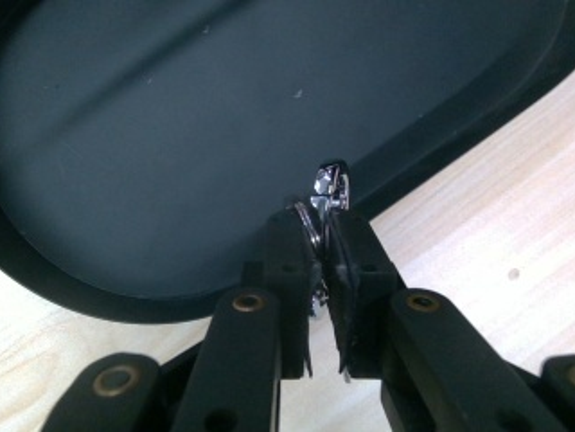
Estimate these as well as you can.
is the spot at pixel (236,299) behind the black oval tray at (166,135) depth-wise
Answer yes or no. No.
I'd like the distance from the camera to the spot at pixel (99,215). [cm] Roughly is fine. 16 centimetres.
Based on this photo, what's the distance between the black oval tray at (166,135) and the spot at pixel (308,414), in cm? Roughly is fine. 15 centimetres.
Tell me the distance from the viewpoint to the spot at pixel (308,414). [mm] 190 millimetres.
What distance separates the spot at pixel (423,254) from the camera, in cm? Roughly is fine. 19 centimetres.
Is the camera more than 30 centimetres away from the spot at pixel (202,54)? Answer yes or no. No.
